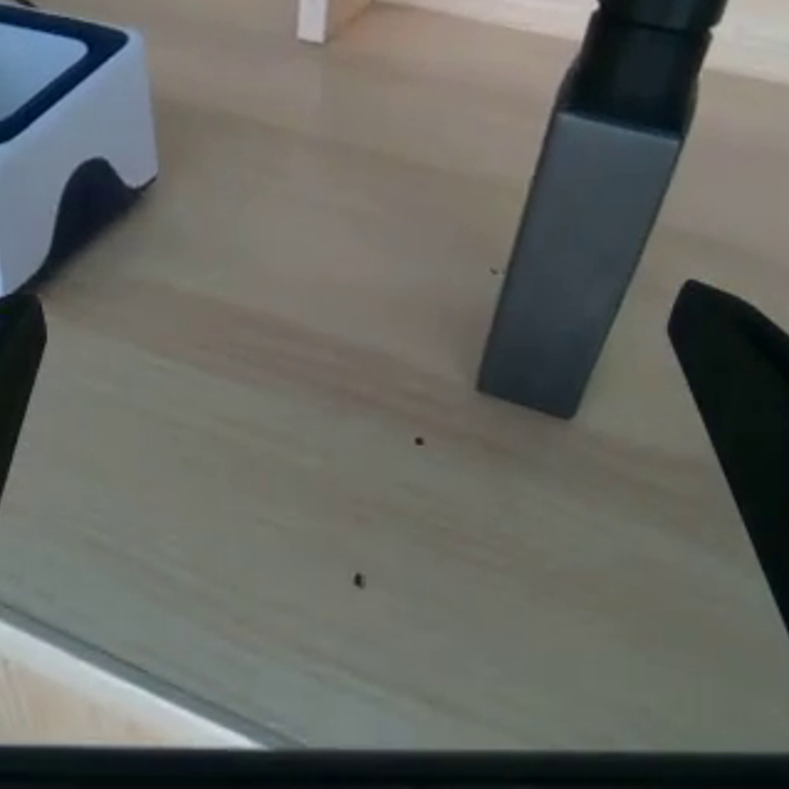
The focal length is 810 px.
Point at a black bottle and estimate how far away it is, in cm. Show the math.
Position in the image: (629, 92)
Edges: (543, 146), (667, 188)
Apparent size = sqrt((667 - 543)^2 + (188 - 146)^2) = 131 px
Physical size: about 3.2 cm
Depth = focal length * physical size / apparent size = 810 * 3.2 / 131 = 19.8 cm
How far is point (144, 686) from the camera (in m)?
0.19
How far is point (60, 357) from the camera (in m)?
0.27
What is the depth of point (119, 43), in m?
0.31
